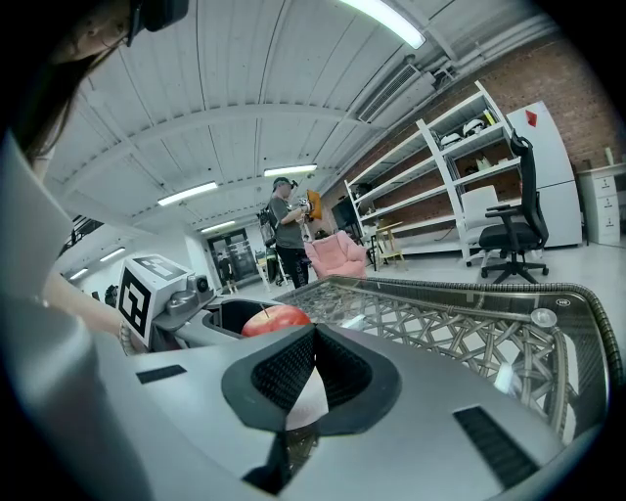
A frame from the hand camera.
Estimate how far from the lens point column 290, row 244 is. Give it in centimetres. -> Approximately 158.8 cm
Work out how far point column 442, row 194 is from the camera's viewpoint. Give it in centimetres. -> Approximately 200.3 cm
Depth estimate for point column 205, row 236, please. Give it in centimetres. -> Approximately 483.2 cm
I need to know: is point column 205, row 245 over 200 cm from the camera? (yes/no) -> Yes
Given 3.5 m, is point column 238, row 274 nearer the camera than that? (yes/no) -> No
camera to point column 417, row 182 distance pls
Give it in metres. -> Approximately 2.373 m
